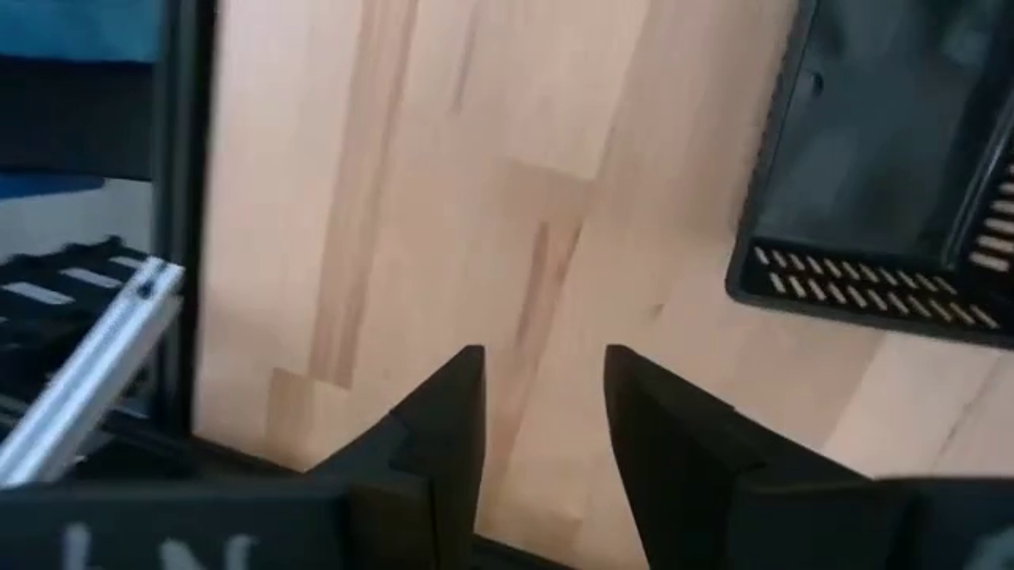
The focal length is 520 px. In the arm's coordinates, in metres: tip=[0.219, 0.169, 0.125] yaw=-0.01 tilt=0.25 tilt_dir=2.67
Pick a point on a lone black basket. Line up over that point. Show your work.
Lone black basket: pixel (895, 174)
Spot straight below the gripper: (595, 258)
Offset right in the picture ~ 0.118 m
Offset up in the picture ~ 0.039 m
Picture right, in the arm's axes = (cos(yaw), sin(yaw)) = (cos(-0.01), sin(-0.01)) = (1.000, -0.010)
Picture up, in the arm's axes = (-sin(yaw), cos(yaw)) = (0.010, 1.000)
Move = offset right * picture right + offset up * picture up = 0.118 * (1.000, -0.010) + 0.039 * (0.010, 1.000) = (0.118, 0.038) m
New position = tip + move = (0.219, 0.169) + (0.118, 0.038) = (0.337, 0.207) m
Distance to move = sqrt(0.118**2 + 0.038**2) = 0.124 m
Lined up before moving (within 0.02 m)? 0.124 >= 0.02, so no
